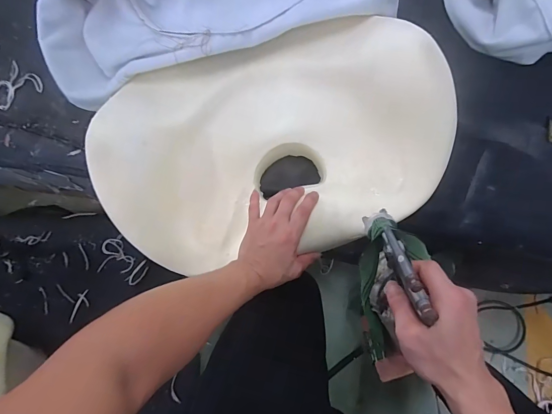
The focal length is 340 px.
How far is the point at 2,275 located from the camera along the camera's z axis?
0.951 m

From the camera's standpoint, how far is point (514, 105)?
63.5cm

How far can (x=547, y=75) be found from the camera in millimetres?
640

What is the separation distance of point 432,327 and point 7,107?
882mm

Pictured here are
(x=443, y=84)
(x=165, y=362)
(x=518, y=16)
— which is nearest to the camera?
(x=165, y=362)

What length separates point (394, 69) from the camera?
0.529 meters

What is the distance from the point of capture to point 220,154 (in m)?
0.585

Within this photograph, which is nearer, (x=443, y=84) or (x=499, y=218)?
(x=443, y=84)

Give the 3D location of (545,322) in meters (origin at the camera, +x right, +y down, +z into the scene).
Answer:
(0.665, 0.283, 0.806)

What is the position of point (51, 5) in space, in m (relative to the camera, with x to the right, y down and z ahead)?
(-0.358, -0.325, 0.564)

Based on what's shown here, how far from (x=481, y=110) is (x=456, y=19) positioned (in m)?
0.215

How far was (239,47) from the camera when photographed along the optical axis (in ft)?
1.817

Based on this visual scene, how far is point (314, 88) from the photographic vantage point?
562mm

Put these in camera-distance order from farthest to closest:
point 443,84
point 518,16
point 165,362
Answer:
point 518,16
point 443,84
point 165,362

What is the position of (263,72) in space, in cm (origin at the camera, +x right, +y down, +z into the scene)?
(-2.0, -22.7, 56.9)

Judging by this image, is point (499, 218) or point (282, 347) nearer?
point (282, 347)

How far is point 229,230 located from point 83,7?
44.8 centimetres

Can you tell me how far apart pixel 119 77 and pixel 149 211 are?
24.2 cm

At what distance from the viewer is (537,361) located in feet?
2.573

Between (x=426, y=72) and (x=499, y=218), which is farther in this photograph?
(x=499, y=218)

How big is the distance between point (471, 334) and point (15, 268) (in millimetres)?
1082

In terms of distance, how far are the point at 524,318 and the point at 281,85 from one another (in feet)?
2.643
